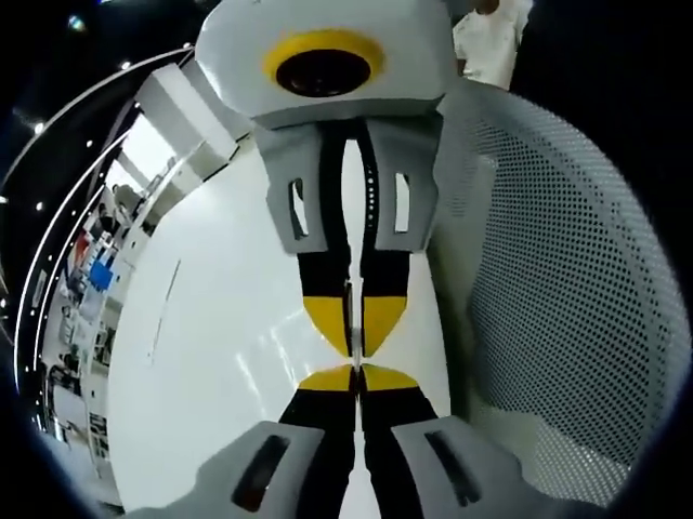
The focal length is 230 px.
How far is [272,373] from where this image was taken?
0.754ft

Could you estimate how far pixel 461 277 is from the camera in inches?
8.23

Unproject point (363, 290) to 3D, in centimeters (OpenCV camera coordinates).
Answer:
(0.5, 1.4, 11.1)

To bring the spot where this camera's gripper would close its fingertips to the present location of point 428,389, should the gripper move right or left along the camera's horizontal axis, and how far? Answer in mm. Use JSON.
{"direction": "right", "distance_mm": 68}

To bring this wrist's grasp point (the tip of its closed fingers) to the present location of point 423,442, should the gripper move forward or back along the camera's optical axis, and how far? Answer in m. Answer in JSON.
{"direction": "back", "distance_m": 0.077}

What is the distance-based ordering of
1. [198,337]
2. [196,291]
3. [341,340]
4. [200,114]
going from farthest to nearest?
[200,114] → [196,291] → [198,337] → [341,340]

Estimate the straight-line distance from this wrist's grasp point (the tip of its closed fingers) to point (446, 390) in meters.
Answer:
0.108

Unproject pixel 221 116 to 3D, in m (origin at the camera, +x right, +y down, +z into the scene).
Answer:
(-2.630, -2.895, 3.366)

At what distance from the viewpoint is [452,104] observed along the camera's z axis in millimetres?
174

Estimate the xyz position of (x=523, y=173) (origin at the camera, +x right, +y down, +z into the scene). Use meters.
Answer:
(0.121, -0.062, 0.122)

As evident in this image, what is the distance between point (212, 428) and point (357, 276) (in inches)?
11.67

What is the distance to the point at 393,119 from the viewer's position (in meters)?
0.080

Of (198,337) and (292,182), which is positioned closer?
(292,182)

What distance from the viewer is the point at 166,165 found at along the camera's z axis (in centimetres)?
306.5

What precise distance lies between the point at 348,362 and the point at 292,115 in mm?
207

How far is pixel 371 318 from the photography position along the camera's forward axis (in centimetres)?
11.6

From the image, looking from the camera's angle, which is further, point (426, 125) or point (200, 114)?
point (200, 114)

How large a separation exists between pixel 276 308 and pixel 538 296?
0.912ft

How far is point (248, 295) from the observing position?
31.1 centimetres

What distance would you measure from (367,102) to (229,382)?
32.6 centimetres

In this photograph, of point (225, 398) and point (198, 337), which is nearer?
point (225, 398)

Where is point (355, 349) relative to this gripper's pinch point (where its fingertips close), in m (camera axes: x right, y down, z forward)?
(0.004, 0.002, 0.005)

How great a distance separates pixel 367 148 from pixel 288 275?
0.779 feet

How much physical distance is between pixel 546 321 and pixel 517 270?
0.045 metres

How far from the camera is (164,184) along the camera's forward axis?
7.256 ft

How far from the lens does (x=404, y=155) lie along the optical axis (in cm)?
8.7

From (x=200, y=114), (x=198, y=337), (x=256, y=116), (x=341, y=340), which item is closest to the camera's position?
(x=256, y=116)
